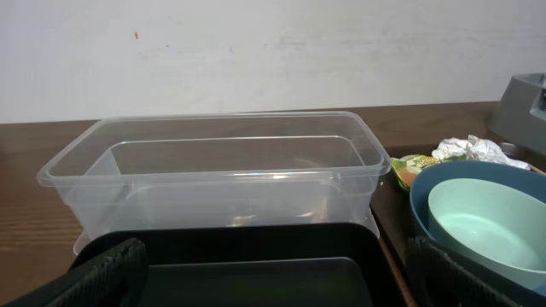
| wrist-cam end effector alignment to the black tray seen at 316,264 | right by 0.041 m, down by 0.148 m |
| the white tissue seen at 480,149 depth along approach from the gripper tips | 0.281 m |
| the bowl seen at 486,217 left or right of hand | right |
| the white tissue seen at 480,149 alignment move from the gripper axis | right by 0.290 m, down by 0.093 m |
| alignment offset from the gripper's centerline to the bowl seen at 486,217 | right by 0.234 m, down by 0.124 m |
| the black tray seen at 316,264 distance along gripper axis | 0.127 m |
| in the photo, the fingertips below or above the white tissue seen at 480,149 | below |
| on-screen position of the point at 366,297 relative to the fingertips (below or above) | below |
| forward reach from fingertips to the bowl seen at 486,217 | 0.171 m |
